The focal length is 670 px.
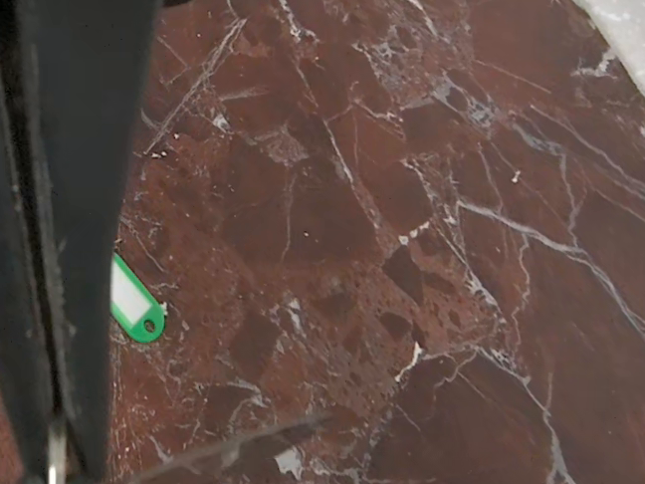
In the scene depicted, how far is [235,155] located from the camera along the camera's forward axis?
0.409m

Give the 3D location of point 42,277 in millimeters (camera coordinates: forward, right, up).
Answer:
(88, -37, -6)

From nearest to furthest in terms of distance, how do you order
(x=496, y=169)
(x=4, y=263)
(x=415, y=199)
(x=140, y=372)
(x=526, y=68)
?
(x=4, y=263)
(x=140, y=372)
(x=415, y=199)
(x=496, y=169)
(x=526, y=68)

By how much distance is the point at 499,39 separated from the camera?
591 mm

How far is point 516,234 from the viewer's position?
492 millimetres

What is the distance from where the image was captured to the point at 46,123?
79 mm

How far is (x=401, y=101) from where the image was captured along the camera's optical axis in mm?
503

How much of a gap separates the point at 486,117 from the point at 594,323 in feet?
0.443

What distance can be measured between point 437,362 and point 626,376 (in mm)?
118

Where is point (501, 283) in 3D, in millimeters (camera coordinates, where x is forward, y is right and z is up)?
(466, 91, -18)

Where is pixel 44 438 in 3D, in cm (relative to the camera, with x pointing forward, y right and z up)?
(9.2, -3.8, -2.7)

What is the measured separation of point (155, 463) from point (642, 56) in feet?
1.730

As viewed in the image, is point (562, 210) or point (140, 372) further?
point (562, 210)

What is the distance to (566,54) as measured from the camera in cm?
62.1

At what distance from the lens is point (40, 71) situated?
0.076 metres

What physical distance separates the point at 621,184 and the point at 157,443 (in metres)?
0.383

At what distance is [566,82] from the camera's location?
1.973 feet

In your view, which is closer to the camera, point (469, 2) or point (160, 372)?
point (160, 372)

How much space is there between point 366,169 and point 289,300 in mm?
110

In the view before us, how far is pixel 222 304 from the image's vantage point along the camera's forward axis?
0.360 m

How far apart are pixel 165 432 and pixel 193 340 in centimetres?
4.5

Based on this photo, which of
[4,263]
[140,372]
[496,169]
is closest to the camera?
[4,263]

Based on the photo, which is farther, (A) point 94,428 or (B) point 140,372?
(B) point 140,372
